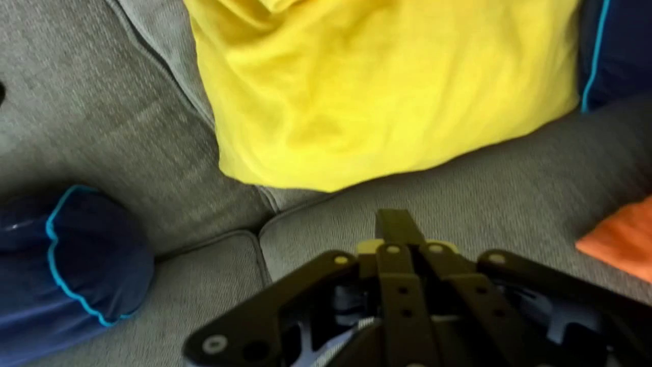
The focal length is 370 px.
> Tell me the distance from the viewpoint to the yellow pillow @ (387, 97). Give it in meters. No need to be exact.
0.27 m
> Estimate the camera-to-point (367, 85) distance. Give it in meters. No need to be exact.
0.27 m
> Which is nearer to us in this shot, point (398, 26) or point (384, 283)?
point (384, 283)
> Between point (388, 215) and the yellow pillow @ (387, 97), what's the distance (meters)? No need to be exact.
0.14 m
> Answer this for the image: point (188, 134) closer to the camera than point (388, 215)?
no
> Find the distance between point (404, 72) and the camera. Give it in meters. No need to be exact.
0.26 m
